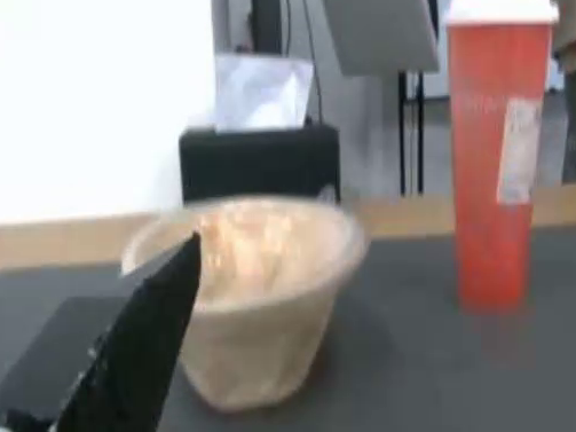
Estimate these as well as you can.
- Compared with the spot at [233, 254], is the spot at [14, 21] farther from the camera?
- Yes.
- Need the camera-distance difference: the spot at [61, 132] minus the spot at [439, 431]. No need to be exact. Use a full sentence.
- The depth gap between the spot at [439, 431] and the farther spot at [61, 132] is 561 millimeters.
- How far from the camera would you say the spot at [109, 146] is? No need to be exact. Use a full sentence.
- Relative to the camera, the spot at [109, 146] sits at a depth of 860 millimeters.
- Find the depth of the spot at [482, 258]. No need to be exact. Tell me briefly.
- The depth at the spot at [482, 258] is 421 millimeters.
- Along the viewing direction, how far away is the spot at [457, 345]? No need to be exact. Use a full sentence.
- Judging by eye, the spot at [457, 345] is 382 millimeters from the camera.
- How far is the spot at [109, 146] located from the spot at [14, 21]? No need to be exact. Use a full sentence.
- The vector from the spot at [109, 146] to the spot at [14, 21] has a length of 170 millimeters.
